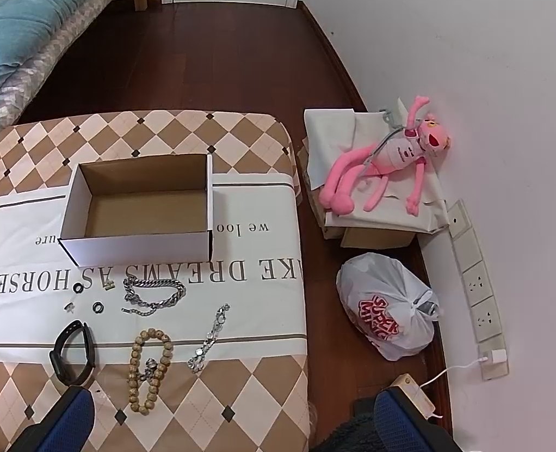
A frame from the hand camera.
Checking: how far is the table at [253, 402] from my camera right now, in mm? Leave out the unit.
332

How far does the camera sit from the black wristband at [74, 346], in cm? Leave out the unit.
32.1

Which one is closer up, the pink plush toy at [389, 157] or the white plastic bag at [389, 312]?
white plastic bag

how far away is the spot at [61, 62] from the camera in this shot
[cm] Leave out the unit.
139.6

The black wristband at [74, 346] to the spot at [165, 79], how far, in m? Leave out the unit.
1.351

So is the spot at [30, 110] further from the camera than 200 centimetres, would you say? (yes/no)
No.

